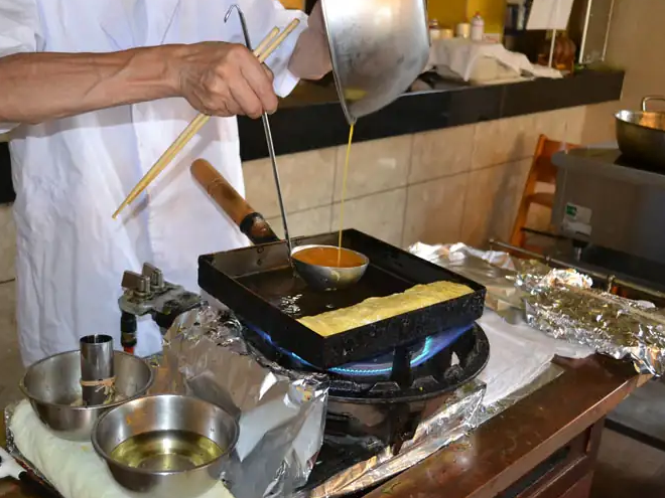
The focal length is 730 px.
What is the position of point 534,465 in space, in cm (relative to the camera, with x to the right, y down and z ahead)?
(28, 30, 102)

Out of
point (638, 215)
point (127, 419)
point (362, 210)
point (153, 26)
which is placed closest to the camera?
point (127, 419)

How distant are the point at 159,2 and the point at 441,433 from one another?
2.81 ft

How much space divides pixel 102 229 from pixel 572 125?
8.73 feet

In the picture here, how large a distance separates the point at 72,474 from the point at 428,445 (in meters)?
0.44

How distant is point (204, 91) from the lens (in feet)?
3.09

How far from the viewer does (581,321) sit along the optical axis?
1305mm

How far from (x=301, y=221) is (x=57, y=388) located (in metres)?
1.39

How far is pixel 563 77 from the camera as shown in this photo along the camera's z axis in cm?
305

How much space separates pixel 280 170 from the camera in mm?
2129

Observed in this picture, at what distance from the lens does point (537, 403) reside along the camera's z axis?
1110mm

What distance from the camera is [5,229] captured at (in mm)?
1630

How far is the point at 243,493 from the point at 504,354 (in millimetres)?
551

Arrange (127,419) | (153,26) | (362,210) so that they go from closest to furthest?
(127,419) → (153,26) → (362,210)

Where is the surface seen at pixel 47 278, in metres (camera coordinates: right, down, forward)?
(-0.50, 0.05, 1.28)

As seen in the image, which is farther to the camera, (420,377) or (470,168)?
(470,168)

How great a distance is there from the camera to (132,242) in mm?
1333

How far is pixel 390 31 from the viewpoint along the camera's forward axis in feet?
2.96

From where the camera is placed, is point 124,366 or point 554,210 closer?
point 124,366

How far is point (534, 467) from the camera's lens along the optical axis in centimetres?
112

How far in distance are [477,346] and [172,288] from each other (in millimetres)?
452

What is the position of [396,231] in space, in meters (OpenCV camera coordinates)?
(0.23, -0.06, 2.64)
